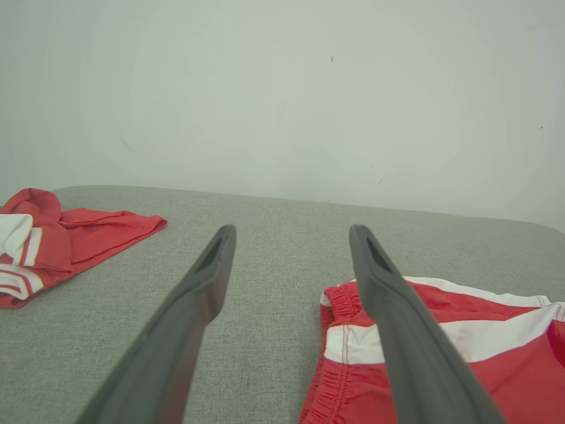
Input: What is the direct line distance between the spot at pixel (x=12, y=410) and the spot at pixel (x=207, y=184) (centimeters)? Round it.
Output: ~49 centimeters
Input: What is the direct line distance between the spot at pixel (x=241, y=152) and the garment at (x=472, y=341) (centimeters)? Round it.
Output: ~50 centimeters
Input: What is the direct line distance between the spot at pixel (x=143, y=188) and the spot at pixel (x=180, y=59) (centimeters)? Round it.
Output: ~25 centimeters
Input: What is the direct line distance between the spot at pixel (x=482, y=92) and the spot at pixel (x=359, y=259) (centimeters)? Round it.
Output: ~71 centimeters
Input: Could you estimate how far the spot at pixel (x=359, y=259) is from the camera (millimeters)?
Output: ~90 millimeters
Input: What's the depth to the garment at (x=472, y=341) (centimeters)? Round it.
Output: ~25 centimeters
